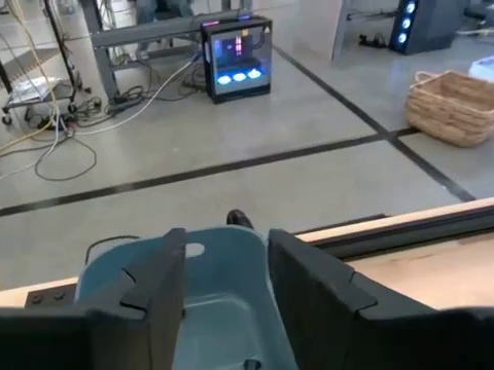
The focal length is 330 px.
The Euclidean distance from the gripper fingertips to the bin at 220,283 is 0.20 m.
